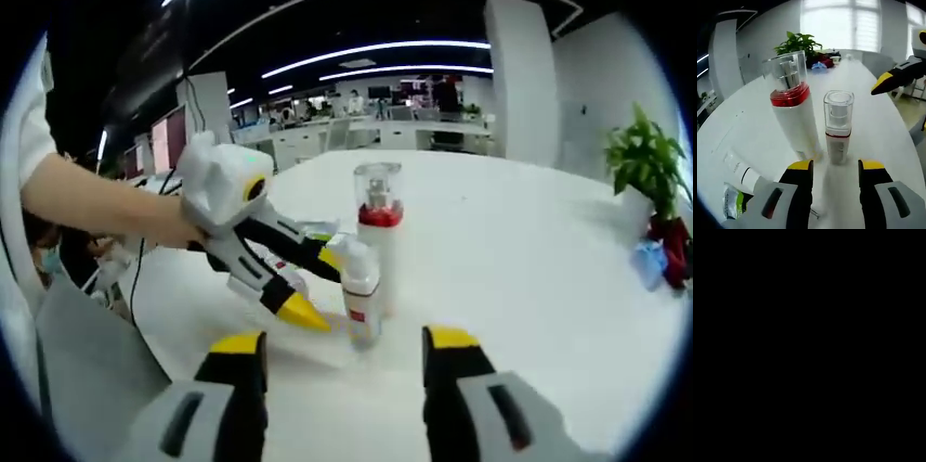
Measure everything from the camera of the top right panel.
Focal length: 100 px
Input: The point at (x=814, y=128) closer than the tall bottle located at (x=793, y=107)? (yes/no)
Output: No
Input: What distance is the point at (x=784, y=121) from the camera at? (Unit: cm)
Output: ~10.8cm
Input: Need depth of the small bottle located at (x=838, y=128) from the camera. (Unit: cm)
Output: ~9.8cm
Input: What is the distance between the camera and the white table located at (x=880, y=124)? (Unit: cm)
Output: ~20.8cm
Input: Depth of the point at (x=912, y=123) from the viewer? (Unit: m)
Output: ~0.952m
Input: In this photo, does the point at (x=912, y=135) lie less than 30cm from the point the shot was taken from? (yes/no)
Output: Yes
